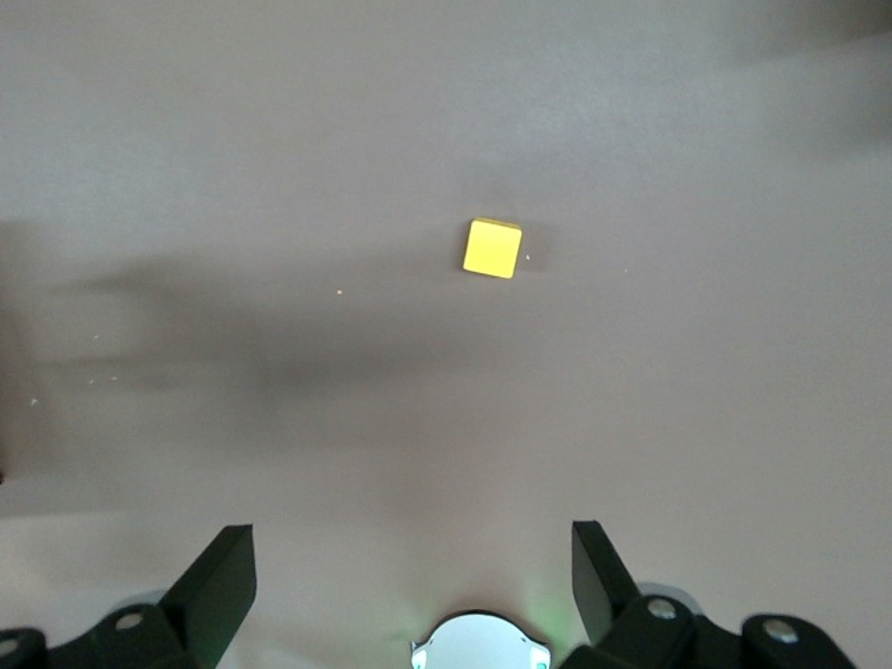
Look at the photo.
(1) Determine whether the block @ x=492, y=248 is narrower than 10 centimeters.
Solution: Yes
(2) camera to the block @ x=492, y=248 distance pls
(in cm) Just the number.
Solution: 53.3
